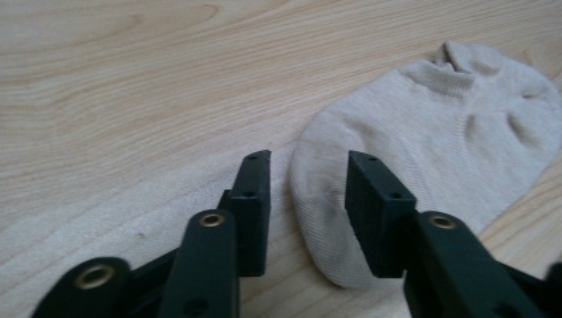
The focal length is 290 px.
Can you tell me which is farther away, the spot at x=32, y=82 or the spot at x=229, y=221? the spot at x=32, y=82
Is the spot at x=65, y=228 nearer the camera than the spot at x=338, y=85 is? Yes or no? yes
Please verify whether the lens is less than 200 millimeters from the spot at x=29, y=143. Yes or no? yes
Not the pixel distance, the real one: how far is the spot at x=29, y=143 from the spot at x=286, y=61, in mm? 117 millimeters
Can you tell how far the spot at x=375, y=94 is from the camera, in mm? 146 millimeters
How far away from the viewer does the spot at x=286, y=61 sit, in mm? 153 millimeters
